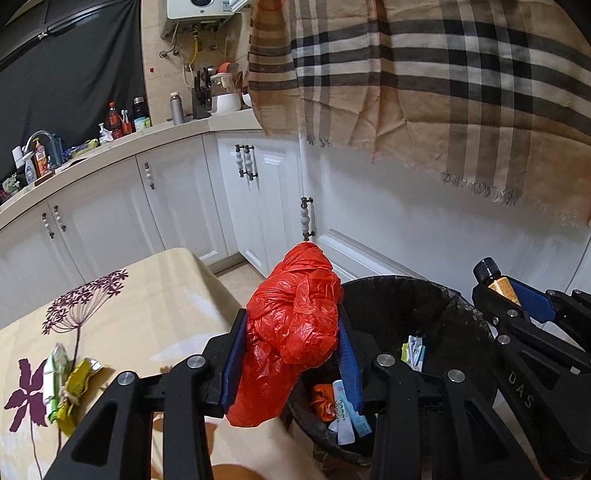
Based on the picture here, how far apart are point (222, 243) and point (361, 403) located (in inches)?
48.10

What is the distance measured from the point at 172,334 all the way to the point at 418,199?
388 millimetres

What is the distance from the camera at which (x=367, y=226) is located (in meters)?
0.477

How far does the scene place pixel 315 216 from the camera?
2.002ft

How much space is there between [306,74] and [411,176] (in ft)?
0.838

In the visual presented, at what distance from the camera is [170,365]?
16.6 cm

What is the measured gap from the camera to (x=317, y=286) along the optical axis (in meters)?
0.111

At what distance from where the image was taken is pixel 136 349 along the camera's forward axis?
178mm

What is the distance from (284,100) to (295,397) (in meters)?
0.513

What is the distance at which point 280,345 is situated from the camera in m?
0.096

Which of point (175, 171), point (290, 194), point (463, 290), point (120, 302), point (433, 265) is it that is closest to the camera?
point (120, 302)

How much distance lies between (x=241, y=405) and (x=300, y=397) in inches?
7.73

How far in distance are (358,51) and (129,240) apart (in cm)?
107.3

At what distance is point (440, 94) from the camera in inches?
8.36

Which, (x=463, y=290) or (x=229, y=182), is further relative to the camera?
(x=229, y=182)

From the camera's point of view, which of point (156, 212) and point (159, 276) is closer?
point (159, 276)

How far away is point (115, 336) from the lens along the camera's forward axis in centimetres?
19.0

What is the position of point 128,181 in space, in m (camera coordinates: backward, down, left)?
(-0.808, -0.249, 0.677)

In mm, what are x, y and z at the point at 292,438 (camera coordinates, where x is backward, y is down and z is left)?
(-120, 129, 1)

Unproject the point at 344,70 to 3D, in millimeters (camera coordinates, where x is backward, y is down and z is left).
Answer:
(-301, -260, -76)

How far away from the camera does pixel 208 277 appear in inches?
11.45

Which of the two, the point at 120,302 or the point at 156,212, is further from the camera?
the point at 156,212

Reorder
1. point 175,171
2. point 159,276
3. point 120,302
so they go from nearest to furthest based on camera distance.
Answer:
point 120,302 < point 159,276 < point 175,171
